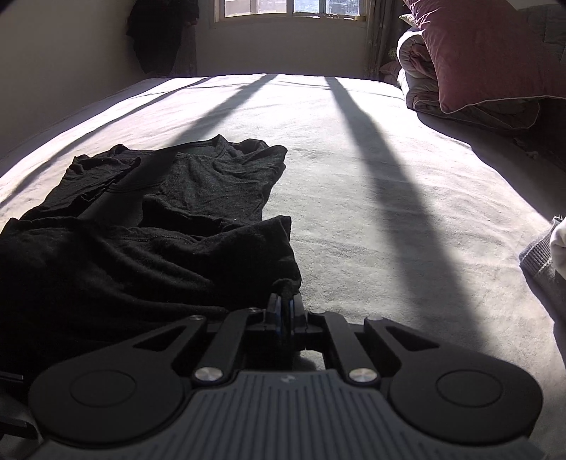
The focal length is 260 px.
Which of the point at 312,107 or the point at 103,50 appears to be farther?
the point at 103,50

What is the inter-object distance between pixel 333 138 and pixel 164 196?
26.4 cm

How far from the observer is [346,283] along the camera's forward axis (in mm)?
171

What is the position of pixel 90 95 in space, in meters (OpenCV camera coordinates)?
(-1.481, -1.052, 1.358)

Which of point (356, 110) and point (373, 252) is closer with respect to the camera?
point (373, 252)

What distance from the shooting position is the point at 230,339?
0.076 m

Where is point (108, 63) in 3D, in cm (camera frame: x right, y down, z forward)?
(-143.0, -138.0, 141.2)

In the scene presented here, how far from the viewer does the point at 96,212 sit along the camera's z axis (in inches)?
9.00

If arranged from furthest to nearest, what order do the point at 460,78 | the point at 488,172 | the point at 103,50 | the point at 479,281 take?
the point at 103,50 → the point at 460,78 → the point at 488,172 → the point at 479,281

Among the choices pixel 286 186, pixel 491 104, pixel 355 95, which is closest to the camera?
pixel 286 186

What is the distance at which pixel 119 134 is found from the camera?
0.456 metres

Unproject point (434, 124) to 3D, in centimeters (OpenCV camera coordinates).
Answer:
(35.9, -26.7, 52.1)

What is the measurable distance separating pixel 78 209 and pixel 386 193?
0.346 meters

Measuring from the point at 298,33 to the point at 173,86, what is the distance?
4.881 feet

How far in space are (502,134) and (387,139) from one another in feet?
1.696

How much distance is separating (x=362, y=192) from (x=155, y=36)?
7.779 feet

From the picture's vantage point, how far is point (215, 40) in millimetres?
1910

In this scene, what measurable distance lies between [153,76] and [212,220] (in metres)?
2.347

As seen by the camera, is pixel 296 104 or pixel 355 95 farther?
pixel 355 95

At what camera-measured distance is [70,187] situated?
27.5 cm

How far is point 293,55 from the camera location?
194.1 centimetres

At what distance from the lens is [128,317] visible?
137mm

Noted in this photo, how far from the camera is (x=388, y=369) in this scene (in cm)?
6.5
